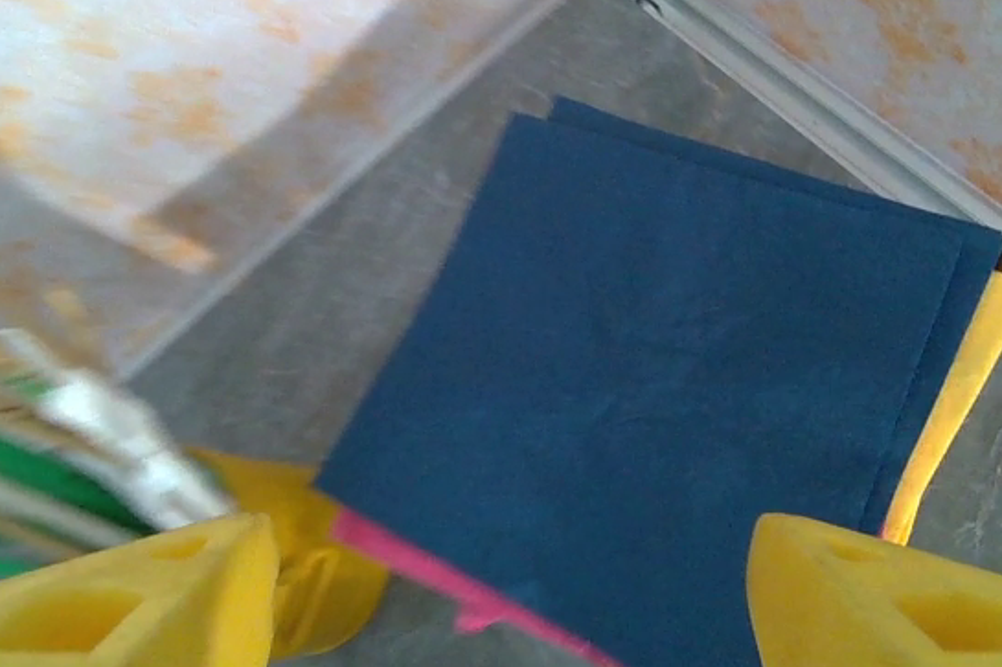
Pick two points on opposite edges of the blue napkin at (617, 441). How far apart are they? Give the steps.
Physical span: about 19.6 cm
Edge pixels: (539, 612), (742, 169)
Span in the image = sqrt((742 - 539)^2 + (612 - 169)^2) = 487 px
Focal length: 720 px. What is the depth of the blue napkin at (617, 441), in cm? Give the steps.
Depth = focal length * physical span / span in the image = 720 * 19.6 / 487 = 29.0 cm
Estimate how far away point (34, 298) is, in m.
0.418
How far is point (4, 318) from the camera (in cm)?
41.5
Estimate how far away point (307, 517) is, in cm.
30.5
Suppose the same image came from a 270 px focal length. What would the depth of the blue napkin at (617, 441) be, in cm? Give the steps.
Depth = focal length * physical span / span in the image = 270 * 19.6 / 487 = 10.9 cm
